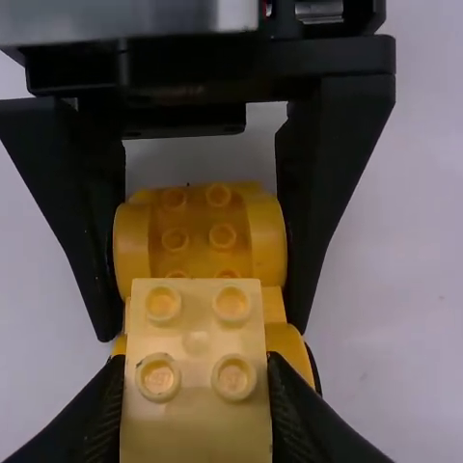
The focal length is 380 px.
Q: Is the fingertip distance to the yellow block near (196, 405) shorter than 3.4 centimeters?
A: Yes.
